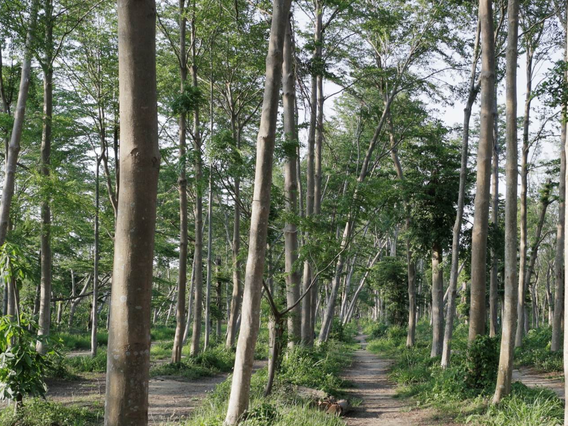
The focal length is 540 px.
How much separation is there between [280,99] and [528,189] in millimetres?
15097

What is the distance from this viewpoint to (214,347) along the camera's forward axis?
822 inches

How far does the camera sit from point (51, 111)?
47.7ft

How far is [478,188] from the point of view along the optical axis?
10167 mm

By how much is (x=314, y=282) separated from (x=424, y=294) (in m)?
29.3

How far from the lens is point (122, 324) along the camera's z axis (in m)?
4.09

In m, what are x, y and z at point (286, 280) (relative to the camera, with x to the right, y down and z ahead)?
(0.08, 1.70, 13.48)

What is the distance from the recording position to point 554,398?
8.43 meters

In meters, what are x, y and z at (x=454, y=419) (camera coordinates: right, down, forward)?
(3.01, 3.65, 9.04)

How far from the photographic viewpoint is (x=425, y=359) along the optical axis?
53.3ft

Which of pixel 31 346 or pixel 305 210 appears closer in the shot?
pixel 31 346

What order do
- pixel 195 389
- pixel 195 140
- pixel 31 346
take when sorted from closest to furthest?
1. pixel 31 346
2. pixel 195 389
3. pixel 195 140

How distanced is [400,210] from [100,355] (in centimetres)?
1029

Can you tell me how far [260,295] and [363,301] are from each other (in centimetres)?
5375

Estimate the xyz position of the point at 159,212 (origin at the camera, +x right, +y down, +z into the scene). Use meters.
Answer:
(-5.74, 0.03, 26.25)

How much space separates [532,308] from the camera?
51613 mm

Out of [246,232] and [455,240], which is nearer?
[455,240]

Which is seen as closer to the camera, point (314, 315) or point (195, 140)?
point (195, 140)

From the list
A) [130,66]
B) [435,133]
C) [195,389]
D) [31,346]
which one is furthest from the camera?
[435,133]

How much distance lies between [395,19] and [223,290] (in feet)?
86.0

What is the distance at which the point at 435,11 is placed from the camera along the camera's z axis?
55.7ft

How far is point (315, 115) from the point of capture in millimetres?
17012

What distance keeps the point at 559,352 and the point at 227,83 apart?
45.0 feet
